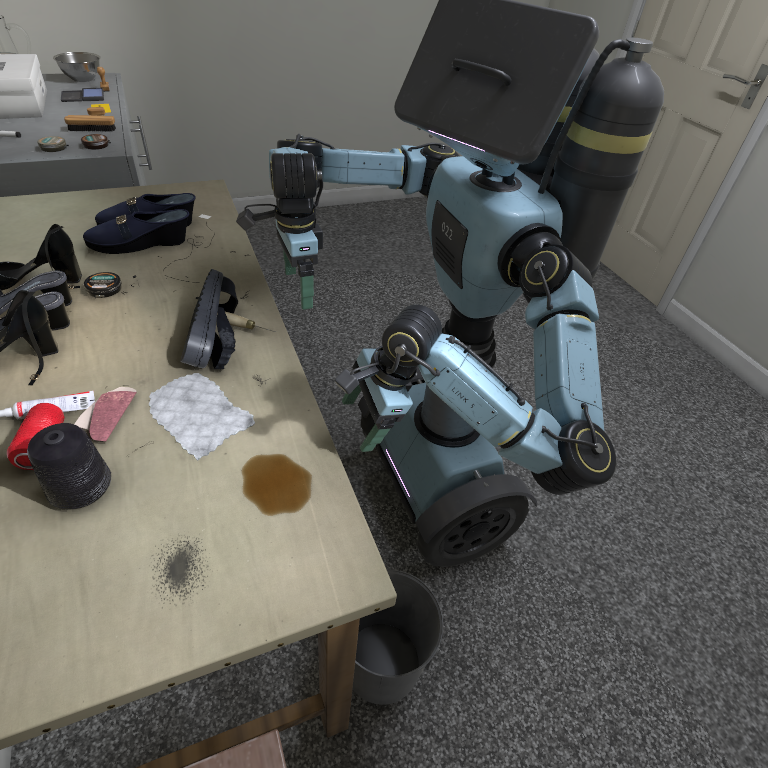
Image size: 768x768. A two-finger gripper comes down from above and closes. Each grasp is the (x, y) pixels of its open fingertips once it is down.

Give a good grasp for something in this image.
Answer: [[28, 469], [95, 439]]

